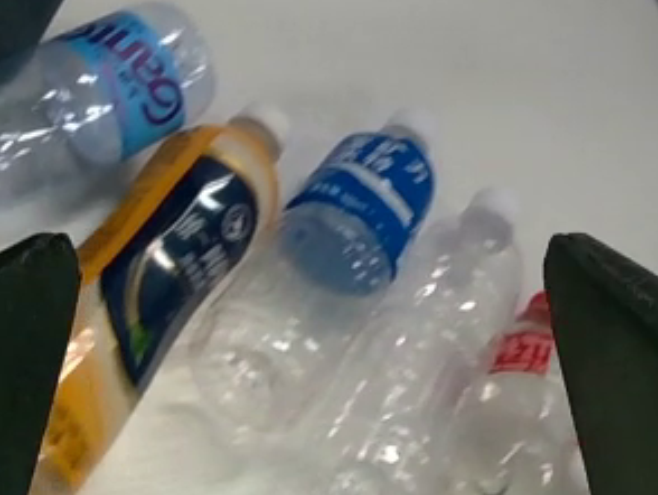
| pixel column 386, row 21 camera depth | 58.7 centimetres |
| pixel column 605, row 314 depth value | 12.0 centimetres |
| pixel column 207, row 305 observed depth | 41.2 centimetres |
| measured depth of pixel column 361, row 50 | 56.2 centimetres |
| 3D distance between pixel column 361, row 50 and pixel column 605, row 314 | 46.4 centimetres |
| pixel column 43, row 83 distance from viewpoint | 36.9 centimetres |
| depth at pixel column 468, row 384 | 46.8 centimetres |
